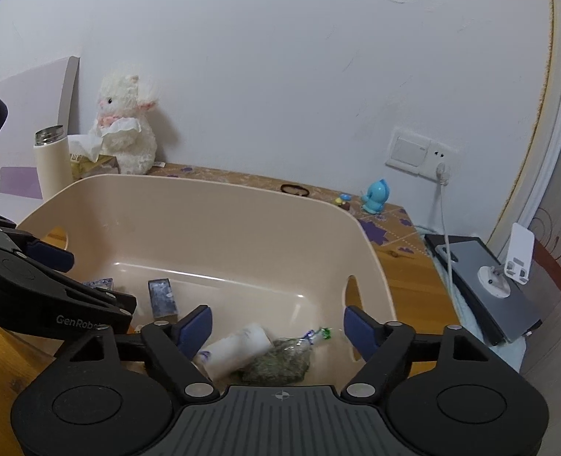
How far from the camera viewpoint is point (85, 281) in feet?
0.812

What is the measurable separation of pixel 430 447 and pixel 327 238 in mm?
232

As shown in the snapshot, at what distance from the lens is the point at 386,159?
55.4cm

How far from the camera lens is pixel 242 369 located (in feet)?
0.658

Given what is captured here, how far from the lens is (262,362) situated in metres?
0.205

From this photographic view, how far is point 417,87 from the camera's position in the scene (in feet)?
1.508

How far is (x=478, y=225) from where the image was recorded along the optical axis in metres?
0.604

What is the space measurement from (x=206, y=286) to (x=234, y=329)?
0.210 ft

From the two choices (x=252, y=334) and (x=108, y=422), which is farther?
(x=252, y=334)

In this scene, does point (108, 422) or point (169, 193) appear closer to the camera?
point (108, 422)

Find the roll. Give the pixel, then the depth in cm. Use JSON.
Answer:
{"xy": [233, 350], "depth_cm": 20.1}

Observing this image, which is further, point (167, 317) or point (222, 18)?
point (222, 18)

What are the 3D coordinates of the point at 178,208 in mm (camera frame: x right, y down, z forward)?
(-104, -21, 266)

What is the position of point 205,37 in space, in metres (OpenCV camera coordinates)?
(-0.153, -0.392, 0.445)

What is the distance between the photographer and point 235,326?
256 mm

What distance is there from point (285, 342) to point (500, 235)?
73.0 cm

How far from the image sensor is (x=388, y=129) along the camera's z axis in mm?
519

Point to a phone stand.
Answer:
(504,271)

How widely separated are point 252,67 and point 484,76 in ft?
1.665
